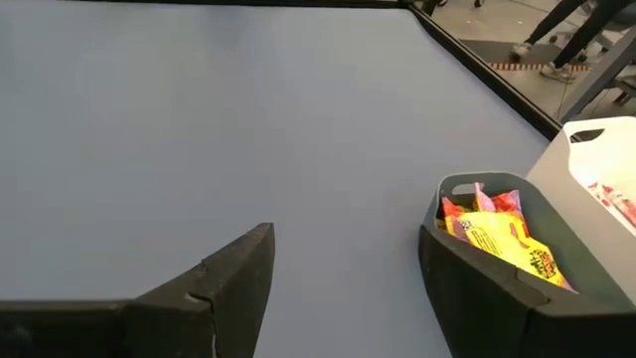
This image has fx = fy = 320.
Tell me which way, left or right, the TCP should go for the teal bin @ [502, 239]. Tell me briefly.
Going by the photo, right.
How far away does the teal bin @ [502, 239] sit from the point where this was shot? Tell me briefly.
Roughly 24.3 cm.
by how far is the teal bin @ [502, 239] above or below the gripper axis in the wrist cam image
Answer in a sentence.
The teal bin @ [502, 239] is 7.1 cm down.
